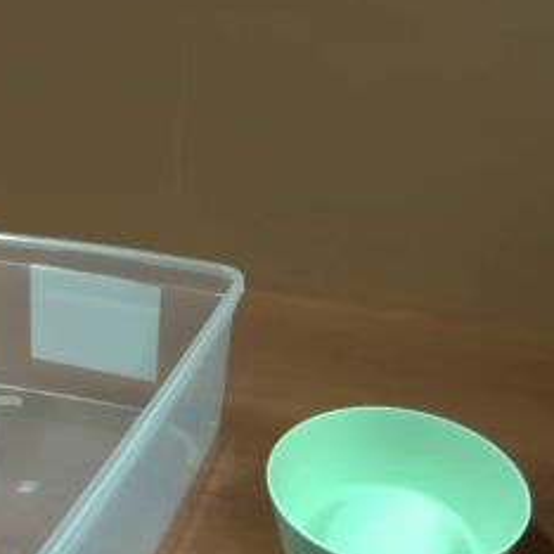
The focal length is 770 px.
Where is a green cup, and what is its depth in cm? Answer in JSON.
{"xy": [396, 491], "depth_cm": 40.1}
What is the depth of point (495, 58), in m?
0.53
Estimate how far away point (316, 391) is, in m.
0.49
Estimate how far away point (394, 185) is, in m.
0.58
